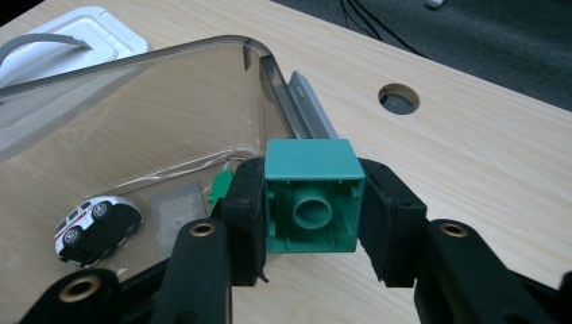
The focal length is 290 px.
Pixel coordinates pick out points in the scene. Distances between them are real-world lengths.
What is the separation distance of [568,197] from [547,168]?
0.111 ft

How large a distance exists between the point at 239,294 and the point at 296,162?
0.668ft

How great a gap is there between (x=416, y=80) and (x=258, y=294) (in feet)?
1.019

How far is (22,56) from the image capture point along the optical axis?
0.391 meters

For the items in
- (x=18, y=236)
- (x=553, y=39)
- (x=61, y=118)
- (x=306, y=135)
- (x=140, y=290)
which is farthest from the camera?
(x=553, y=39)

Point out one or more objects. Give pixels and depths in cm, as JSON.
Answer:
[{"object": "small white toy car", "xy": [95, 226], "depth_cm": 24.1}, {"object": "teal building block", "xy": [312, 196], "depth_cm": 8.6}]

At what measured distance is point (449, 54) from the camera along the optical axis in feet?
4.127

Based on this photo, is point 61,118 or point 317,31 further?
point 317,31

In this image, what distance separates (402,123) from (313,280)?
0.659 ft

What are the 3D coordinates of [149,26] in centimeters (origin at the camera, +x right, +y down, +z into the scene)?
(-20.1, -19.9, 42.9)

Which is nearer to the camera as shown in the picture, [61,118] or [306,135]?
[306,135]

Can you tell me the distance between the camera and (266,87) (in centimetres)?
21.4

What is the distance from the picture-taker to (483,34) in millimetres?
1319

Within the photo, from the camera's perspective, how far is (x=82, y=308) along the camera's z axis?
0.166ft

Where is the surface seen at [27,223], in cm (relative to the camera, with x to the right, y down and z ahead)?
(-25.5, 6.1, 28.7)

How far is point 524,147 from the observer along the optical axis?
319 mm

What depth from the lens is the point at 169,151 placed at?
0.304m

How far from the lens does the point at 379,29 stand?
134.3cm
